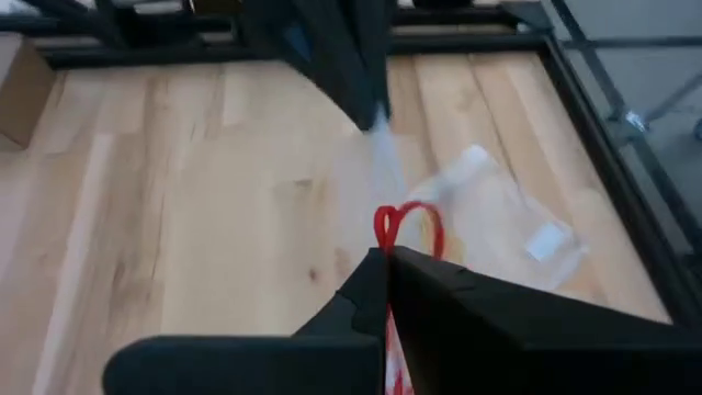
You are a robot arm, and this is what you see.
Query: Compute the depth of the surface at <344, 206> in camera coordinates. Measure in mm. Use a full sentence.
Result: Relative to the camera, the surface at <344, 206> sits at a depth of 351 millimetres.
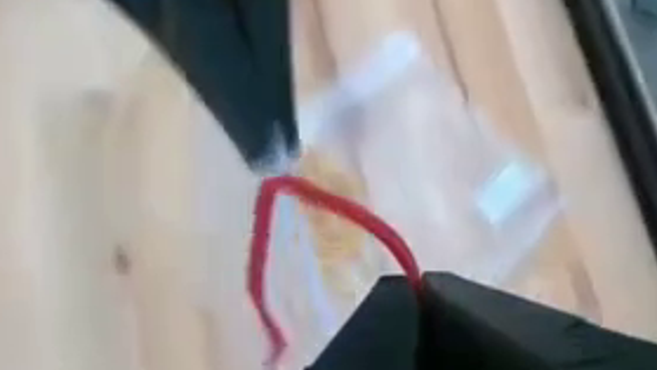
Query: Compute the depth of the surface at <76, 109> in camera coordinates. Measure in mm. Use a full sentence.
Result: Relative to the camera, the surface at <76, 109> sits at a depth of 420 millimetres.
